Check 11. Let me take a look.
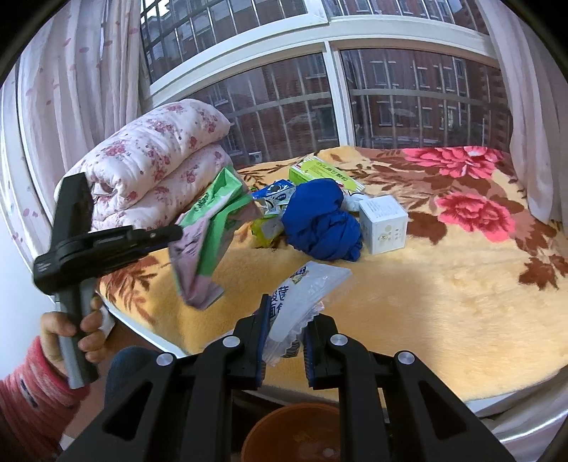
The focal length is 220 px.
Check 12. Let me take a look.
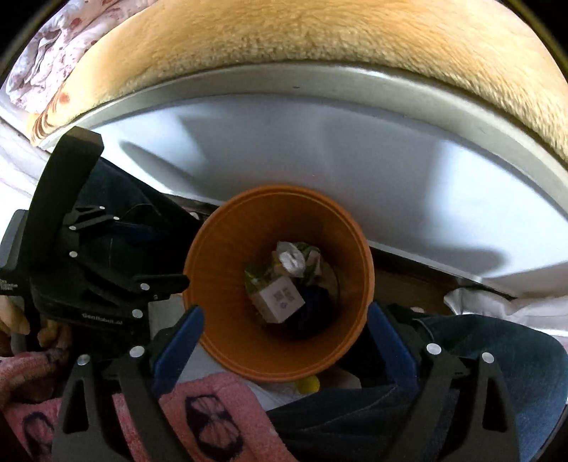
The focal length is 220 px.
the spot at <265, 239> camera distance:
15.2 inches
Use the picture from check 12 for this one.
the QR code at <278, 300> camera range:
14.1 inches
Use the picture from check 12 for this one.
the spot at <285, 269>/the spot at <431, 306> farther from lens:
The spot at <431, 306>
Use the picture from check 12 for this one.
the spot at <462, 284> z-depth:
15.4 inches
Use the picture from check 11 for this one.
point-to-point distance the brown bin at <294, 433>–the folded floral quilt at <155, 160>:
30.6 inches
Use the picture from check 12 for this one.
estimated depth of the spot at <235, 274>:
14.8 inches
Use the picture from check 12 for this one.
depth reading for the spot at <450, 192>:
5.9 inches
